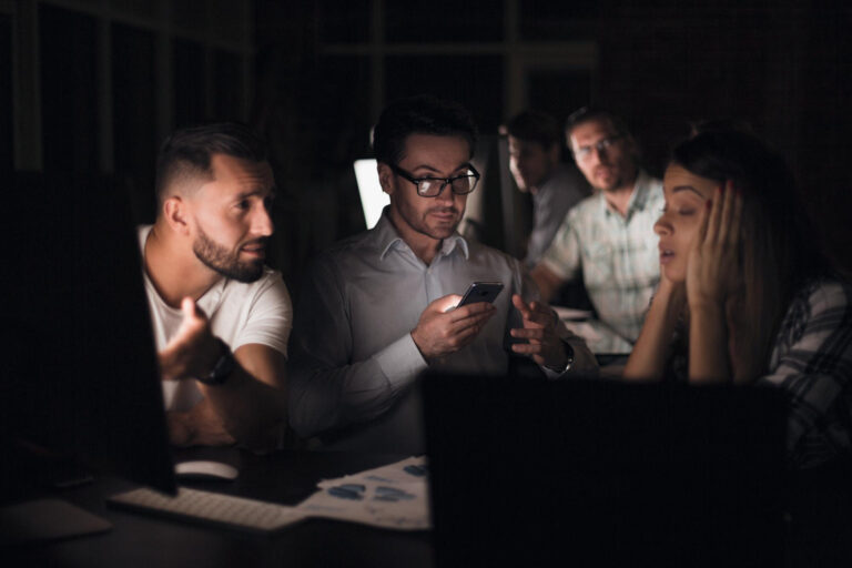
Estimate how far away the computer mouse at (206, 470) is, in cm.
156.3
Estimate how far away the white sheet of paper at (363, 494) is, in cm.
143.8
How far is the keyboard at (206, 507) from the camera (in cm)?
139.0
